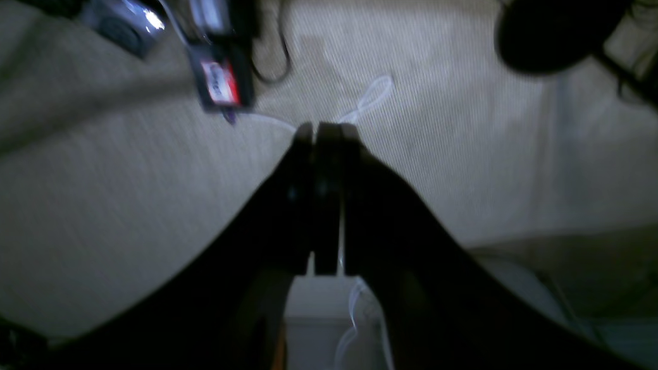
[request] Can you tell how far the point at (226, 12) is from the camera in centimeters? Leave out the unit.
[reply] 57.0
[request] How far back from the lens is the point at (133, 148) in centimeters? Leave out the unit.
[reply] 80.2
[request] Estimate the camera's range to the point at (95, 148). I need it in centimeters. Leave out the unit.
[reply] 79.7
